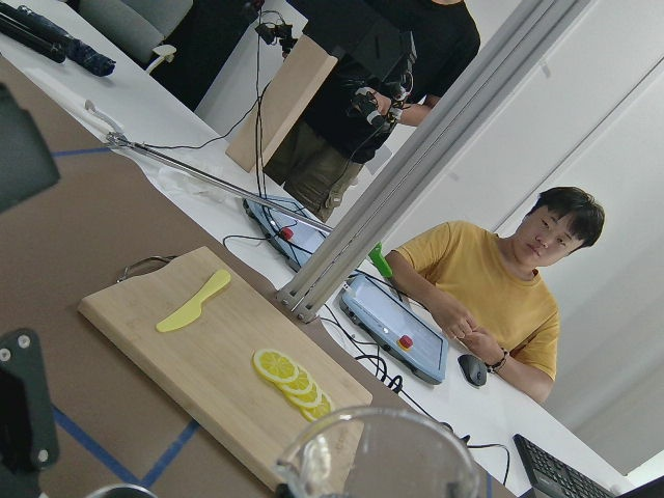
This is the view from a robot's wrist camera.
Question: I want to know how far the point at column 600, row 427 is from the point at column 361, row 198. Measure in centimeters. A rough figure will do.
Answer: roughly 220 cm

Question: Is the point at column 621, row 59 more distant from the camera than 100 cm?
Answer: yes

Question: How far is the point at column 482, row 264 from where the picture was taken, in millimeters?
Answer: roughly 1525 mm

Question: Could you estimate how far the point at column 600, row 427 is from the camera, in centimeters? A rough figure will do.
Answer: roughly 225 cm

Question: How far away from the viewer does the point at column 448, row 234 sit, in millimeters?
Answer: roughly 1553 mm

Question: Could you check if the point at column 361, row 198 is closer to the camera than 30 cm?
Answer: no

